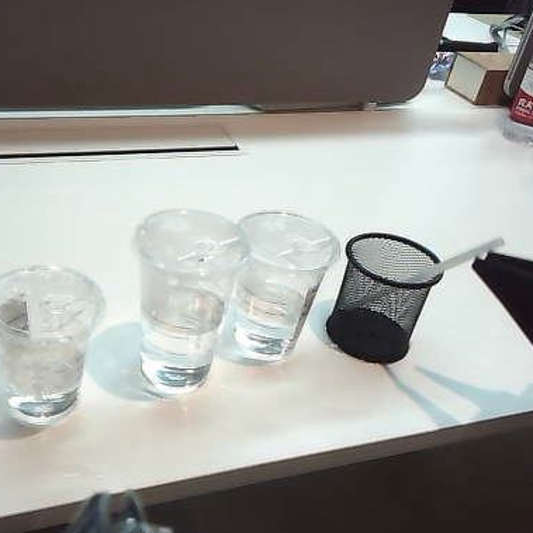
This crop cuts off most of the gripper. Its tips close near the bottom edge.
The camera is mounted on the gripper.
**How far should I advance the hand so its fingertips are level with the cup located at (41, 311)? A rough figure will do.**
roughly 0.36 m

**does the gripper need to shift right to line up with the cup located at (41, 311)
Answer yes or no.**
no

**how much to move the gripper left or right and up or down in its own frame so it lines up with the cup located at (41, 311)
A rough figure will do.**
left by 0.10 m, down by 0.20 m

